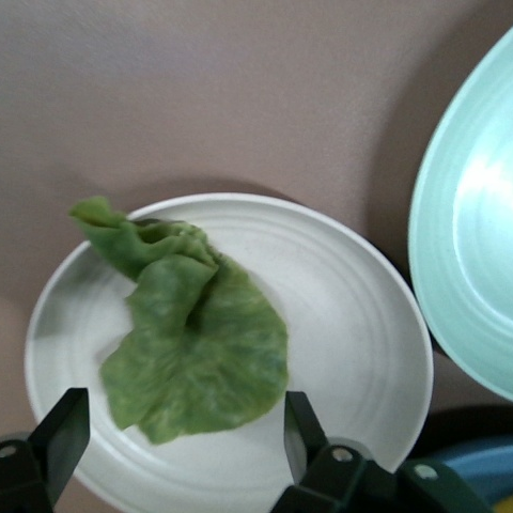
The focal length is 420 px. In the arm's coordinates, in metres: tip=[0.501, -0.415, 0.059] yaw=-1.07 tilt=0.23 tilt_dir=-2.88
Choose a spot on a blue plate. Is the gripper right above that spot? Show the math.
Blue plate: pixel (481, 207)
Where the gripper would land: (196, 361)
Error right in the image ≈ 0.128 m
Error up in the image ≈ 0.074 m
Image right, in the arm's axes = (cos(yaw), sin(yaw)) = (cos(-1.07), sin(-1.07)) = (0.480, -0.877)
Image up, in the arm's axes = (-sin(yaw), cos(yaw)) = (0.877, 0.480)
Move = error right × image right + error up × image up = 0.128 × (0.480, -0.877) + 0.074 × (0.877, 0.480) = (0.126, -0.077) m
New position = tip + move = (0.501, -0.415) + (0.126, -0.077) = (0.627, -0.492) m
Length of the move = √(0.126² + (-0.077)²) = 0.148 m
Lined up (within 0.02 m)? 0.148 ≥ 0.02, so no
